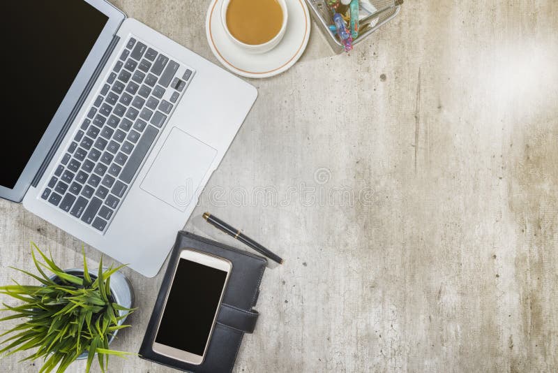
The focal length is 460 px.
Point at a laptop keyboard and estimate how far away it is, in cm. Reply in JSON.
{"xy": [116, 134], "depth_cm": 67.1}
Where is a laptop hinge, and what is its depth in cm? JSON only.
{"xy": [76, 110], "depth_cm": 67.2}
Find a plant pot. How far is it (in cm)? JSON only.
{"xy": [116, 293], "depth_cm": 65.2}
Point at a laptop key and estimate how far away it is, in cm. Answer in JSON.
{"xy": [138, 154], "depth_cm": 67.2}
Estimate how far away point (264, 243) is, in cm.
71.7
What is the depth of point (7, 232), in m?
0.73
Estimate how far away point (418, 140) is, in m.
0.71
